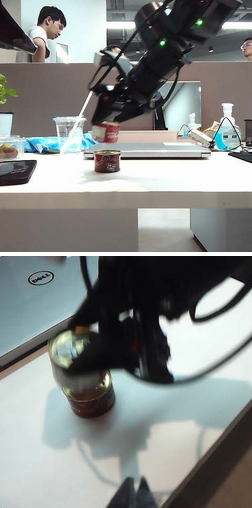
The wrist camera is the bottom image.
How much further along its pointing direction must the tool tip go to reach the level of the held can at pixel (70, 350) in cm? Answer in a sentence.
Along the gripper's pointing direction, the held can at pixel (70, 350) lies ahead of the fingertips by 18.2cm.
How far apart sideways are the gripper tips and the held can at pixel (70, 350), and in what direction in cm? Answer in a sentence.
The left-right offset of the held can at pixel (70, 350) with respect to the end effector is 7.8cm to the left.
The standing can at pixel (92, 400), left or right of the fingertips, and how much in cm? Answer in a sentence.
The horizontal offset in the image from the tool tip to the standing can at pixel (92, 400) is 6.9cm to the left.
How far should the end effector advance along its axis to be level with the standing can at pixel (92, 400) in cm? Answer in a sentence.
Along the tool axis, the standing can at pixel (92, 400) sits beyond the tool tip by 19.3cm.
